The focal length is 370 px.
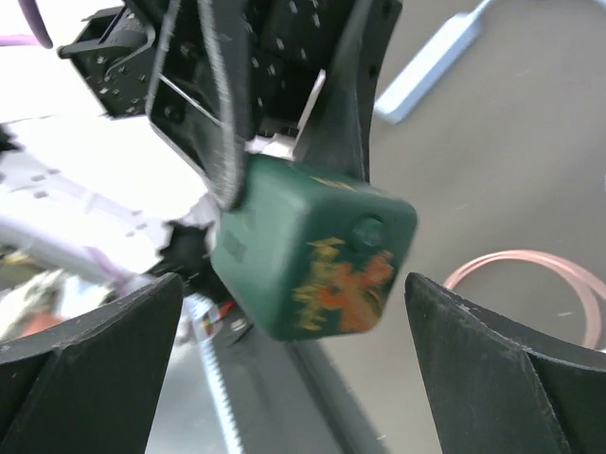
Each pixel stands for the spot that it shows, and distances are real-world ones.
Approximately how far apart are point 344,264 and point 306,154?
100 mm

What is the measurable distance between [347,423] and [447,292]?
1.039 feet

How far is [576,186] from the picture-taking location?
343mm

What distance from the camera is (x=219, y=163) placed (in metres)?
0.147

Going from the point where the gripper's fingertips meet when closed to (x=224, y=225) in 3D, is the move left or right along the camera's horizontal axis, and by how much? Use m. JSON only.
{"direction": "left", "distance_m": 0.027}

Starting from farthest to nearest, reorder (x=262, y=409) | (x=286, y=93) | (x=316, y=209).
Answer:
(x=262, y=409), (x=286, y=93), (x=316, y=209)

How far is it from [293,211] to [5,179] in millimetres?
403

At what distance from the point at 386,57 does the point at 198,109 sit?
1.894 feet

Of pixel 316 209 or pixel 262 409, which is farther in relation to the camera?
pixel 262 409

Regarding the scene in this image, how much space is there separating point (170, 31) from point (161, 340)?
0.422ft

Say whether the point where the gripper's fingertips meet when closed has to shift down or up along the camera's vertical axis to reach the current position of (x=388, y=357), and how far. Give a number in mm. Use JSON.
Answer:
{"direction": "down", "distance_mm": 111}

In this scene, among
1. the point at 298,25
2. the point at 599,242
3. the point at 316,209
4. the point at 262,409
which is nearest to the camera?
the point at 316,209

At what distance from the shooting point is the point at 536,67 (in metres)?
0.433

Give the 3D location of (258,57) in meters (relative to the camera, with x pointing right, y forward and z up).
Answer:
(-0.022, 0.188, 0.088)

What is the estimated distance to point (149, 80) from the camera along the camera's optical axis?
10.01 inches

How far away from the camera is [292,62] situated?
19.8 centimetres

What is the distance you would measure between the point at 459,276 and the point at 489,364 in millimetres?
311

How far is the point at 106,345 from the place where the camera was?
9.0 cm

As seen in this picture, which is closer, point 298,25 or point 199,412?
point 298,25

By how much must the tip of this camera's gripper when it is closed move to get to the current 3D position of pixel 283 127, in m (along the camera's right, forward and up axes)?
(-0.008, 0.075, 0.082)

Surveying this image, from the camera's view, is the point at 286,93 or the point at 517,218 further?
the point at 517,218

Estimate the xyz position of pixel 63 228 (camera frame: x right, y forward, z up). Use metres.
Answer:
(-0.280, 0.430, 0.002)

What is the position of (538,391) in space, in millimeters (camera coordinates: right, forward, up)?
(43, 67, -29)

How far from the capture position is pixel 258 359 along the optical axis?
48.9 centimetres

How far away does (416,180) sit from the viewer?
46.8 centimetres

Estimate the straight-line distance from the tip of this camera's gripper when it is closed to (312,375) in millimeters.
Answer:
322

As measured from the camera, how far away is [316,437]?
15.11 inches
